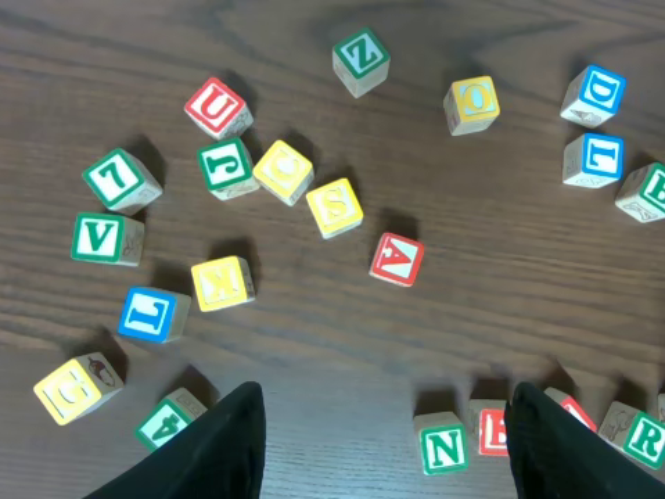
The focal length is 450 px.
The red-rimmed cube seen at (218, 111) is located 261mm from the end effector's fingertips.
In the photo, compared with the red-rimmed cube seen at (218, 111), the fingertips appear lower.
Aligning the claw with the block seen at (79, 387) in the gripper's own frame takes 185mm to the left and 124mm down.
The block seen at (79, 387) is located 262mm from the end effector's fingertips.
